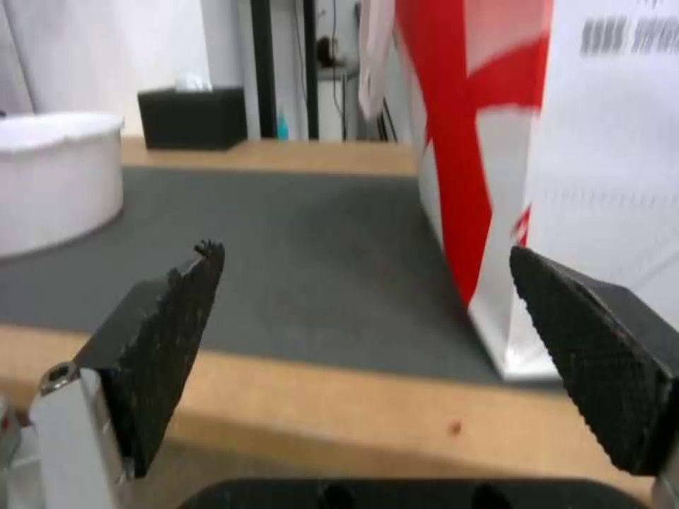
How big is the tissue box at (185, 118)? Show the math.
Physical size ≈ 23.3 cm
Edges: (142, 119), (246, 118)
Size in the image = √((246 - 142)² + (119 - 118)²) = 104 px
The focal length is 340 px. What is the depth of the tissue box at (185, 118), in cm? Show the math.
Distance = focal length × physical size / size in the image = 340 × 23.3 / 104 = 76.2 cm
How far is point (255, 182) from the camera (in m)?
0.60
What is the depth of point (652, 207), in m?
0.21
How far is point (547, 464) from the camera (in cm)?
20.8
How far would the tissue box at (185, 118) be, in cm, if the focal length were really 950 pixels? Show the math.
Distance = focal length × physical size / size in the image = 950 × 23.3 / 104 = 212.8 cm
